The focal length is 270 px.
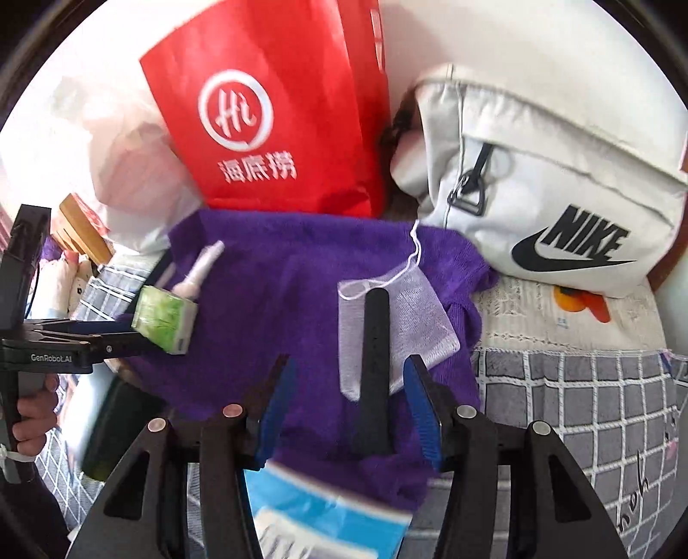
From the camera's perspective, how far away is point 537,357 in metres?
0.175

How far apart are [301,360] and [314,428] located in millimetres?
56

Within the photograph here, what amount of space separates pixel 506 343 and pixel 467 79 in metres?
0.211

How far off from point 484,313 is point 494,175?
11.7 cm

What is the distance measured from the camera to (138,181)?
0.774 feet

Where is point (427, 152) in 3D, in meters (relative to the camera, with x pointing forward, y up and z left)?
(0.195, 0.119, -0.065)

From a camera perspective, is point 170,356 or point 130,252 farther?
point 130,252

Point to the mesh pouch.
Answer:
(413, 318)

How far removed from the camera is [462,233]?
0.695 ft

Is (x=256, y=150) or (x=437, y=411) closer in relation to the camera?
(x=437, y=411)

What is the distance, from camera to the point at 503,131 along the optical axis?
0.145 meters

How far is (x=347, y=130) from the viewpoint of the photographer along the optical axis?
0.184 m

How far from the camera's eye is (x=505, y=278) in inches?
9.02

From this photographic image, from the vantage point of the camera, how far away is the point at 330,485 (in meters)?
0.106

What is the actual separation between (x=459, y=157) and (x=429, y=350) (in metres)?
0.155

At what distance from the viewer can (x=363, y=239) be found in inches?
9.65

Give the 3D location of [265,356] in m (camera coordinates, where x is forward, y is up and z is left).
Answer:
(0.207, -0.053, 0.070)

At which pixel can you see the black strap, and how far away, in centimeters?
(375, 366), 18.8 centimeters

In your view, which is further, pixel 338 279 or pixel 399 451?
pixel 338 279
